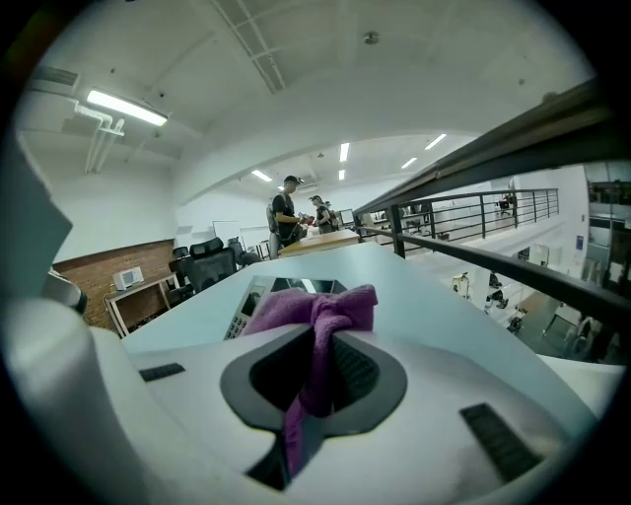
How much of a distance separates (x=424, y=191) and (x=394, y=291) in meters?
0.325

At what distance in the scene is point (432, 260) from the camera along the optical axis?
6.290 feet

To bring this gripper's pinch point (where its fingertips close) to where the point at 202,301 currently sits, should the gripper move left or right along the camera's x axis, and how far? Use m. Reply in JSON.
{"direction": "left", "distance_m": 0.386}

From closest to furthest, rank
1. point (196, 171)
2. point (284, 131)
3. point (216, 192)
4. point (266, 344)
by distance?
point (266, 344) → point (284, 131) → point (196, 171) → point (216, 192)

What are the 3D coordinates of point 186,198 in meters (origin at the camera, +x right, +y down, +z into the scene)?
(-2.665, -1.019, 2.388)

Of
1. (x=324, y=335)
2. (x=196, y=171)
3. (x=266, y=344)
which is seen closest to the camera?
(x=266, y=344)

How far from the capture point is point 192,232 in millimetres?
2891

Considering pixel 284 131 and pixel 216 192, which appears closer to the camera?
pixel 284 131

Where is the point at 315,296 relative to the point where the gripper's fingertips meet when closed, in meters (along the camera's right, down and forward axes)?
(0.005, -0.015, 0.007)

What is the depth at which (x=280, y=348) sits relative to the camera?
0.072 metres

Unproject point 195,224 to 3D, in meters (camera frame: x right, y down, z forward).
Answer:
(-2.923, -0.581, 2.982)

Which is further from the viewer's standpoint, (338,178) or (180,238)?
(338,178)

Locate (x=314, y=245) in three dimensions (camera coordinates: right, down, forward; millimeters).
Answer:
(-28, -31, 1319)

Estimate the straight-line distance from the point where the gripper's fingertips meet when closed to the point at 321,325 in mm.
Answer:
14

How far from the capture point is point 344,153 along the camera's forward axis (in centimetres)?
361.3

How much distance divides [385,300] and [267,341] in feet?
0.775

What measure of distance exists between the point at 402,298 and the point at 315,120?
2556mm

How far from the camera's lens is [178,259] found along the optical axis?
6.638ft

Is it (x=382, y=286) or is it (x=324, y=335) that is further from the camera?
(x=382, y=286)

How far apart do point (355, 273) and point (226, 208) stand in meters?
4.807

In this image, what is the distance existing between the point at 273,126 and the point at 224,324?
8.827ft

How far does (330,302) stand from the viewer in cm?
10.6

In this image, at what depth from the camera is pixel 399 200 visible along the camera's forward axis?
56.2 cm

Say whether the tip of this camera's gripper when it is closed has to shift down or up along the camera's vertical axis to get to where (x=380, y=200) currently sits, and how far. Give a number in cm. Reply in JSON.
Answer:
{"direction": "up", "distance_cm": 32.5}

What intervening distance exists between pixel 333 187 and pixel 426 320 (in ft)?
18.052

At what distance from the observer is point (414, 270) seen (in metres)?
0.333

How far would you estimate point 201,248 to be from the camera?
4.237 feet
